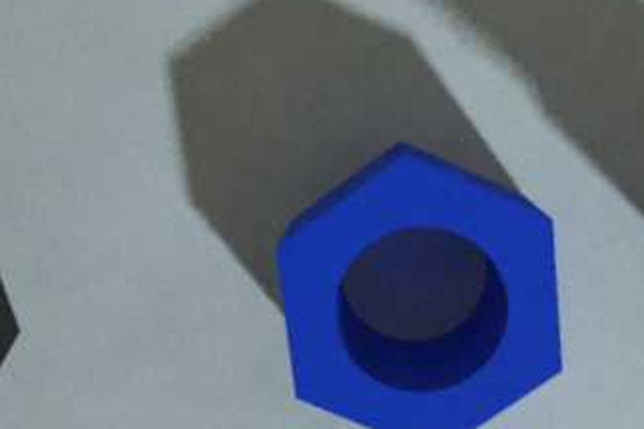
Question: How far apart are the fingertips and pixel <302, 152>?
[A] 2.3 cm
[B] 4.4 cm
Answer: A

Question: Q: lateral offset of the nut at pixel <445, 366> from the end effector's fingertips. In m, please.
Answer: 0.011 m to the right

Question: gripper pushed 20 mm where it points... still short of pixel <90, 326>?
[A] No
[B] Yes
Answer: A

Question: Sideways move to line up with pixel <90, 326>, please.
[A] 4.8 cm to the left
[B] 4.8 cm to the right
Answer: A

